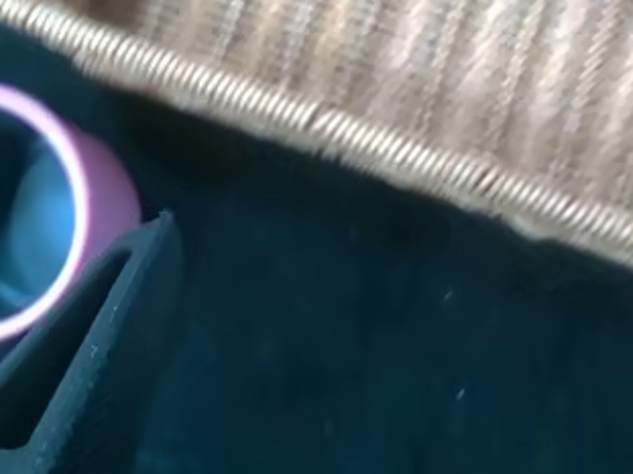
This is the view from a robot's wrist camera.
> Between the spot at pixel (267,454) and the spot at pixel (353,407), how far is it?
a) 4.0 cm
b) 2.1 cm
a
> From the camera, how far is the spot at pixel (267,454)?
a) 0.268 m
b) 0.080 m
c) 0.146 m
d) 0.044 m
a
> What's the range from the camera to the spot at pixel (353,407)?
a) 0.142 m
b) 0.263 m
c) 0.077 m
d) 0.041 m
b
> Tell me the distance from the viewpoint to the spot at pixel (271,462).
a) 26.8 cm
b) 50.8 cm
a
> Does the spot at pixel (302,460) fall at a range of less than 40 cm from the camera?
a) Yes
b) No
a
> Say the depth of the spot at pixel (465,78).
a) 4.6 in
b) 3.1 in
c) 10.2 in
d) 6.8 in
c
